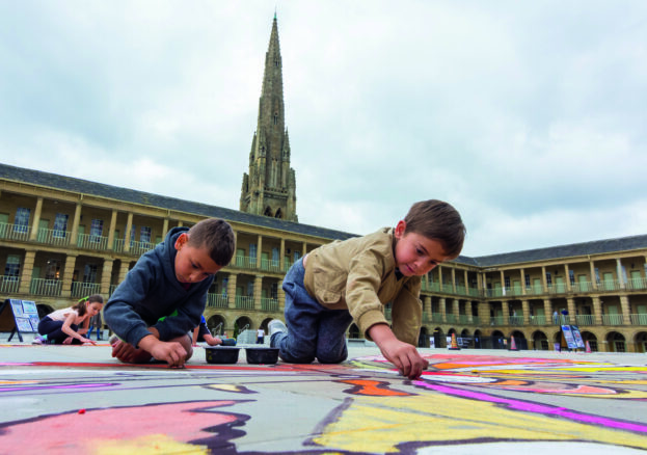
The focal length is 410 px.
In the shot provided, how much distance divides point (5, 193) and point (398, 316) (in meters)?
27.1

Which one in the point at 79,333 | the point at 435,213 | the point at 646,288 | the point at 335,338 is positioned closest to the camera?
the point at 435,213

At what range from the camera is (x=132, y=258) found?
82.3ft

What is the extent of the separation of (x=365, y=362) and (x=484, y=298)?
3972cm

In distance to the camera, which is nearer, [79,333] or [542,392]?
[542,392]

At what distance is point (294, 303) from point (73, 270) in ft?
78.6

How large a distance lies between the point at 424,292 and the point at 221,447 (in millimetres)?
37688

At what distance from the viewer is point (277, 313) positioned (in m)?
29.1

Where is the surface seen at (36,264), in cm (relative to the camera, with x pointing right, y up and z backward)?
(-1616, -208, -2334)

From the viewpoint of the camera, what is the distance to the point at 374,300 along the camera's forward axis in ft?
7.44

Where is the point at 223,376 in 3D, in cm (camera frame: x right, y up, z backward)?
(-51, -77, -214)

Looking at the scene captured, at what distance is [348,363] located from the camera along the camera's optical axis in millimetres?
4137

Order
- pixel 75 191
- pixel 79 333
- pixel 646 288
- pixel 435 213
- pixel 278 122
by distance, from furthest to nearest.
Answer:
pixel 278 122 > pixel 646 288 > pixel 75 191 > pixel 79 333 > pixel 435 213

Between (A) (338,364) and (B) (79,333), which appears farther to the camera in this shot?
(B) (79,333)

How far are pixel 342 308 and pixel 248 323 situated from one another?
27.1 m

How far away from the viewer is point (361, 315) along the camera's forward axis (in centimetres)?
225

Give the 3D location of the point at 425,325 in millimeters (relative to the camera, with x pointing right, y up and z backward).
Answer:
(8755, -8442, -35625)

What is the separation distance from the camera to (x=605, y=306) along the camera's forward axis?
3391 cm

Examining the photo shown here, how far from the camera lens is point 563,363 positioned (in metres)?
5.28

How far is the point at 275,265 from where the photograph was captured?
3112cm

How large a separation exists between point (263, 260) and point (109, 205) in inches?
431

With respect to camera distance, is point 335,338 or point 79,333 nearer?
point 335,338

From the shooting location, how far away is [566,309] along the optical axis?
3597cm
